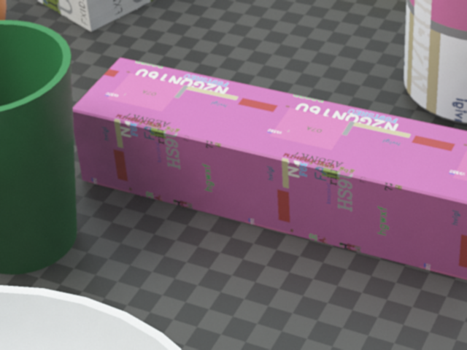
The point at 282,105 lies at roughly 511 millimetres from the camera.
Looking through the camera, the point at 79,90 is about 603 millimetres away.
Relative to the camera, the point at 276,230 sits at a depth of 508 millimetres.
